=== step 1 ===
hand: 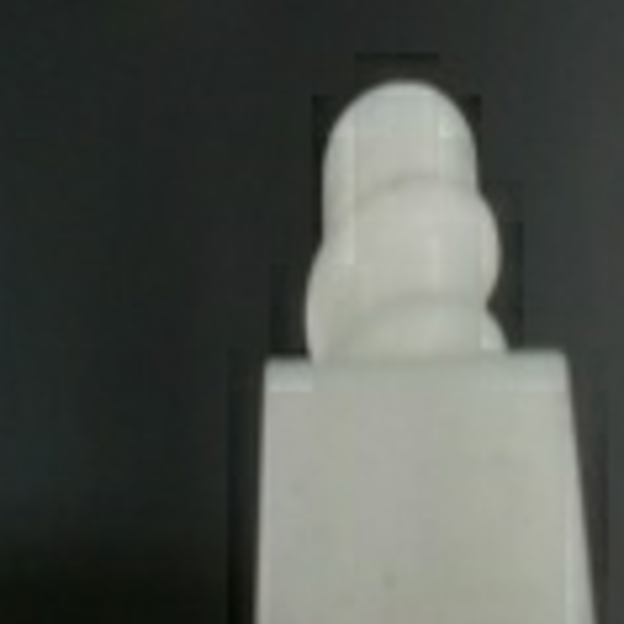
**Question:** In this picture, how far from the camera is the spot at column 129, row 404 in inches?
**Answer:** That's 7 inches.

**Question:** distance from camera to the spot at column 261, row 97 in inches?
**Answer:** Roughly 7 inches from the viewpoint.

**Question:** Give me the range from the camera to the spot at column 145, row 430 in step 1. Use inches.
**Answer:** Estimated at 7 inches.

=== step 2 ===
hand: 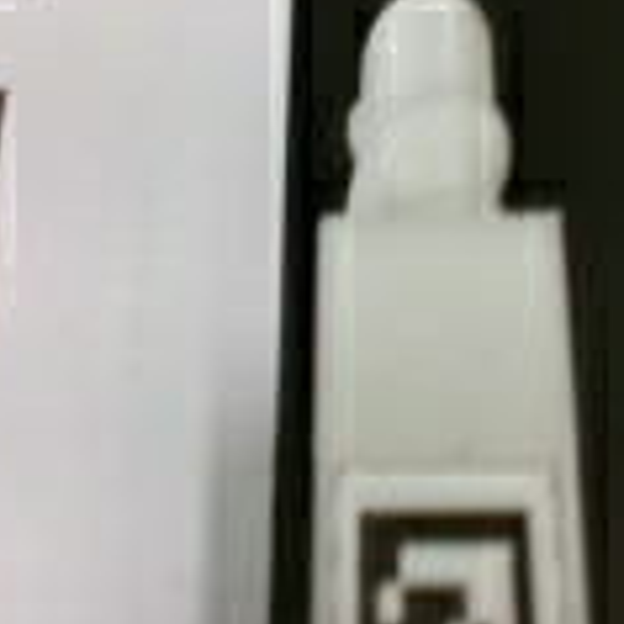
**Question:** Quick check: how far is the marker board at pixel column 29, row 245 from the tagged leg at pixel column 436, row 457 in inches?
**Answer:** ~3 inches

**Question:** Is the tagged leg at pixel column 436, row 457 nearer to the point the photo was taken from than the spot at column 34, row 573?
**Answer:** Yep

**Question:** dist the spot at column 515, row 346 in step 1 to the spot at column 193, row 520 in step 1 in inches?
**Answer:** Best guess: 3 inches.

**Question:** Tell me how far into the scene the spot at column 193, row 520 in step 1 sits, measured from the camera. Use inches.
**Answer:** The depth is 7 inches.

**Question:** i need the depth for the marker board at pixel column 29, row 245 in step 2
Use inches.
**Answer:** Looks like 6 inches.

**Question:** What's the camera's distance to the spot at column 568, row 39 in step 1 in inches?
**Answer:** 7 inches, roughly.

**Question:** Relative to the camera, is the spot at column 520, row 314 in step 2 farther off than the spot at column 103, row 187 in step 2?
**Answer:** Nope

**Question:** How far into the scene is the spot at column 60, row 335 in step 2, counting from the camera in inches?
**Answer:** Close to 5 inches.

